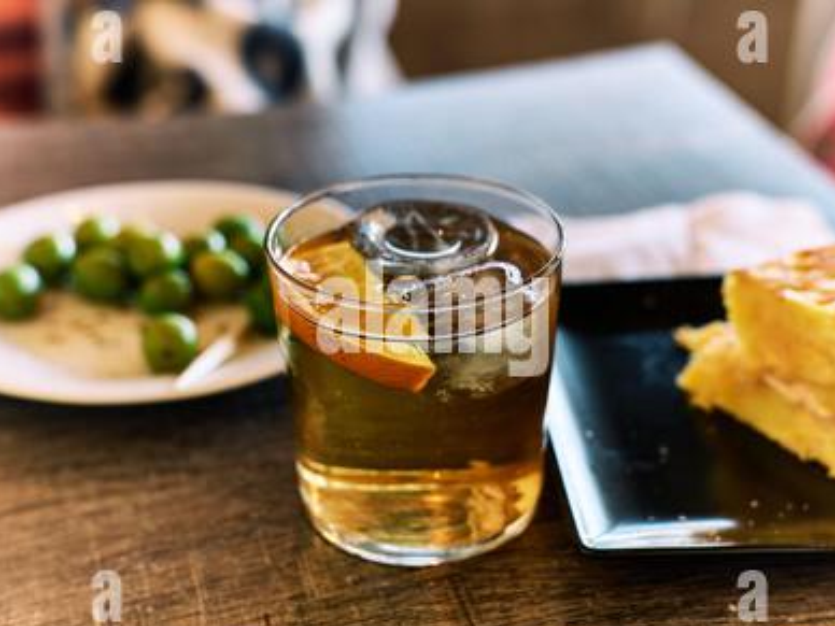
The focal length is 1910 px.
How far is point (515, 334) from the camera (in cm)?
50.5
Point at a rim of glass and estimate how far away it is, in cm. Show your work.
Pixel: (412, 179)
Opposite edges: (265, 233), (562, 224)
Apparent size = sqrt((562 - 265)^2 + (233 - 224)^2) = 297 px
Actual size: about 8.3 cm
Depth = focal length * actual size / apparent size = 1910 * 8.3 / 297 = 53.4 cm
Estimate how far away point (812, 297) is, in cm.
54.6
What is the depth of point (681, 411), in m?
0.582
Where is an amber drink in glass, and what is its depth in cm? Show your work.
Pixel: (418, 362)
Opposite edges: (414, 177), (422, 564)
Apparent size = sqrt((422 - 414)^2 + (564 - 177)^2) = 387 px
Actual size: about 10.5 cm
Depth = focal length * actual size / apparent size = 1910 * 10.5 / 387 = 51.8 cm
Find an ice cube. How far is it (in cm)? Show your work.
Pixel: (425, 237)
Opposite edges: (354, 235), (498, 239)
Apparent size = sqrt((498 - 354)^2 + (239 - 235)^2) = 144 px
Actual size: about 4.0 cm
Depth = focal length * actual size / apparent size = 1910 * 4.0 / 144 = 53.1 cm
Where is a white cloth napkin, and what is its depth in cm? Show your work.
Pixel: (691, 237)
Opposite edges: (567, 252), (825, 220)
Apparent size = sqrt((825 - 567)^2 + (252 - 220)^2) = 260 px
Actual size: about 9.5 cm
Depth = focal length * actual size / apparent size = 1910 * 9.5 / 260 = 69.8 cm
